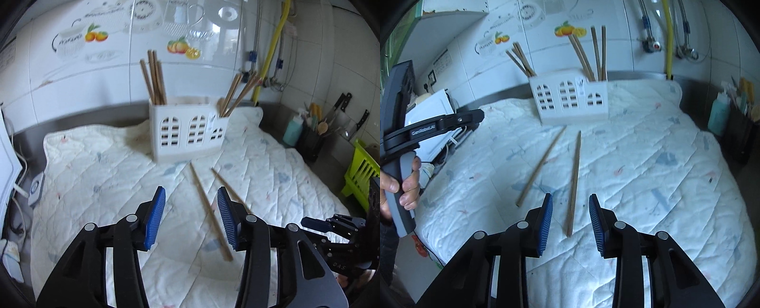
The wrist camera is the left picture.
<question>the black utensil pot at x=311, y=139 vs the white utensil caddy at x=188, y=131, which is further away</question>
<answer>The black utensil pot.</answer>
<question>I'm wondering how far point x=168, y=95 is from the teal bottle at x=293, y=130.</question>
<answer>Approximately 489 mm.</answer>
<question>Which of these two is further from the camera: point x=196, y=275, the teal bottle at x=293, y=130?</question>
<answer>The teal bottle at x=293, y=130.</answer>
